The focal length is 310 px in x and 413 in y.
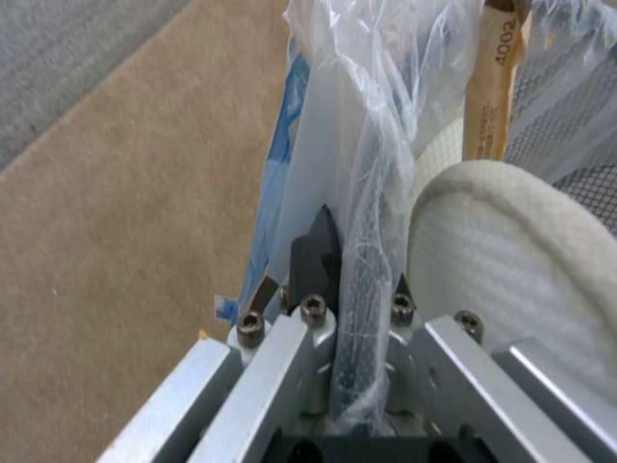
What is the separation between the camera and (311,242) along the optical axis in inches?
4.87

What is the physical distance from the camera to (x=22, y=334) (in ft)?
1.255

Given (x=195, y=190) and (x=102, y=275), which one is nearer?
(x=102, y=275)

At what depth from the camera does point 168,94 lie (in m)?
0.599

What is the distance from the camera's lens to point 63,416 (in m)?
0.366

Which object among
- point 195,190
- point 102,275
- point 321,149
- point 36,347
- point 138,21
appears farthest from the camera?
point 138,21

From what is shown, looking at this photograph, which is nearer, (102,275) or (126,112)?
(102,275)

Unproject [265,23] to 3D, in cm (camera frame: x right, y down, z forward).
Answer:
(-11.0, -39.8, 78.0)

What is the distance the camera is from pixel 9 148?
0.460 m

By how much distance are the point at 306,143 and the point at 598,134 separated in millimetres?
159

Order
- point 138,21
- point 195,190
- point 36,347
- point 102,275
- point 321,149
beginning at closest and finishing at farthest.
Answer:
point 321,149
point 36,347
point 102,275
point 195,190
point 138,21

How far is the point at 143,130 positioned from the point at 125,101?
55 millimetres

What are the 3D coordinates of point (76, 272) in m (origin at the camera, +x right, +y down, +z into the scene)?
(-0.323, 0.039, 0.431)

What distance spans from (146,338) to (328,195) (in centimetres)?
39.4

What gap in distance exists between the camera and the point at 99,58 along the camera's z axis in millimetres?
574

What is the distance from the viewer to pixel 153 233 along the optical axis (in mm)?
491

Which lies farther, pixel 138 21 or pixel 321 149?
pixel 138 21

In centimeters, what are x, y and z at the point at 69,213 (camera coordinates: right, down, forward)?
(-35.4, -2.4, 45.6)

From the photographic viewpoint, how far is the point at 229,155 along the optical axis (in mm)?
594

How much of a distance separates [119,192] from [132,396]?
24.0cm

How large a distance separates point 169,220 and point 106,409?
0.725 ft

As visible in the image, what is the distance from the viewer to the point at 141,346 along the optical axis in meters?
0.423

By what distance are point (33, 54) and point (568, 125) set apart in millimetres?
736
